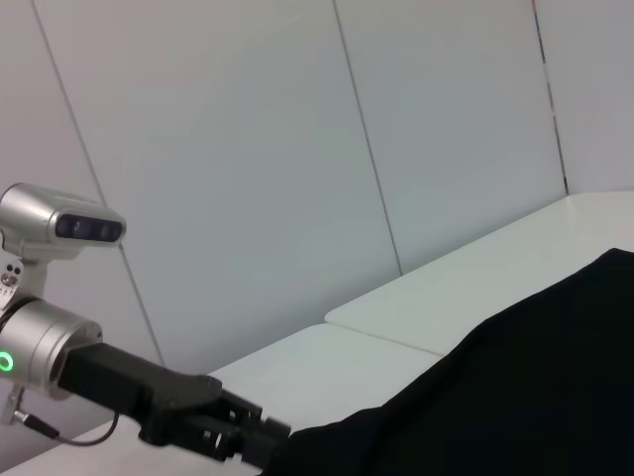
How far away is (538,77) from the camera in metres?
1.095

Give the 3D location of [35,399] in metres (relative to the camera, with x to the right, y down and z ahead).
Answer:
(-0.349, 0.192, 0.737)

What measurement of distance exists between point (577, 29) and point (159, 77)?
2.301 ft

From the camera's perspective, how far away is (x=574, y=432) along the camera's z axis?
44.4 cm

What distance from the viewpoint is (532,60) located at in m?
1.084

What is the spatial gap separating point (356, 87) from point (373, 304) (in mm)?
333

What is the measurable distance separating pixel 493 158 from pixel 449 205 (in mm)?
127

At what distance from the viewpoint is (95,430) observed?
69.2cm

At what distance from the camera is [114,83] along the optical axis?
754 millimetres

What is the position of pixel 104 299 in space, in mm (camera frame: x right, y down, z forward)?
(-281, 76, 778)

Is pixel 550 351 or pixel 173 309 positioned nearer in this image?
pixel 550 351

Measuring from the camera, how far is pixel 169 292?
2.680 ft

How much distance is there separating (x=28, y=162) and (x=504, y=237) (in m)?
0.718

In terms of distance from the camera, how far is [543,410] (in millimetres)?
481

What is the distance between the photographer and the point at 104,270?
774mm

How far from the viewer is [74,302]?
0.762 m

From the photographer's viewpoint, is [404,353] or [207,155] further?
[207,155]

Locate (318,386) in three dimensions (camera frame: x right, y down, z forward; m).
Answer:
(-0.005, 0.155, 0.643)

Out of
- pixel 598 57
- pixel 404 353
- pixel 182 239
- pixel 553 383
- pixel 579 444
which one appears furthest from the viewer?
pixel 598 57

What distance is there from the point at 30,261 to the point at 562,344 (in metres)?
0.473

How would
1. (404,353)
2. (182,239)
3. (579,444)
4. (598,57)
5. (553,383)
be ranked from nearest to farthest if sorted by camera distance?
(579,444) → (553,383) → (404,353) → (182,239) → (598,57)

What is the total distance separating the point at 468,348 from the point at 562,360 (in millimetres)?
98

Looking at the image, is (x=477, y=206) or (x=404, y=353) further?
(x=477, y=206)
